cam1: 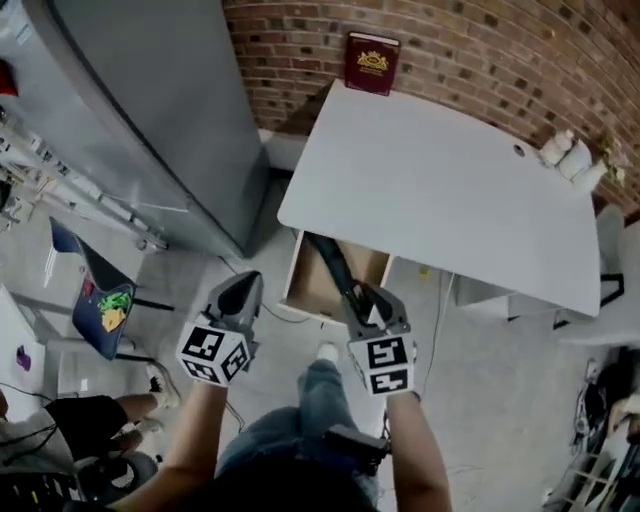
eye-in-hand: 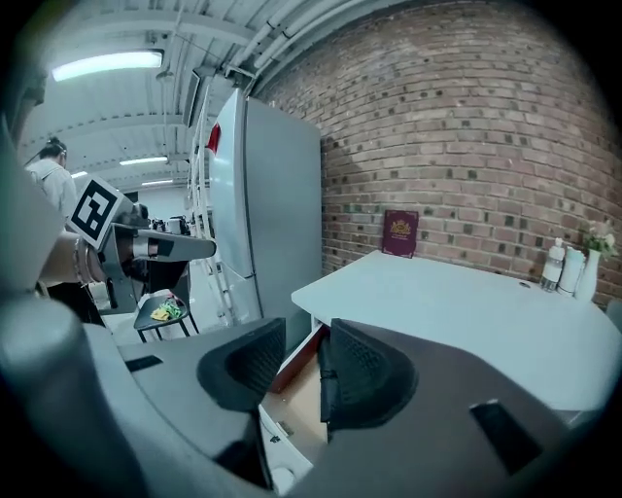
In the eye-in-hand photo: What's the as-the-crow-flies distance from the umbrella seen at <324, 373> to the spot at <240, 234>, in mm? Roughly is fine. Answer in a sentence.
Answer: As the crow flies, the umbrella seen at <324, 373> to the spot at <240, 234> is 585 mm.
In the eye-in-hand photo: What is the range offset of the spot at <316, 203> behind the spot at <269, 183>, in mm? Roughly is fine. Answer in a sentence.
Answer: With the spot at <269, 183> set to zero depth, the spot at <316, 203> sits at 261 mm.
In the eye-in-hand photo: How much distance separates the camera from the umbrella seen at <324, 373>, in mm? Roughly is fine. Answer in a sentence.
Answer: The umbrella seen at <324, 373> is at a depth of 355 mm.
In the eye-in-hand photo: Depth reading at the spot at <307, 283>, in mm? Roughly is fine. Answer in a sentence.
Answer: From the lens, the spot at <307, 283> is about 942 mm away.
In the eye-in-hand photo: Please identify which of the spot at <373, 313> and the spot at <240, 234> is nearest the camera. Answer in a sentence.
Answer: Of the spot at <373, 313> and the spot at <240, 234>, the camera is closer to the spot at <373, 313>.
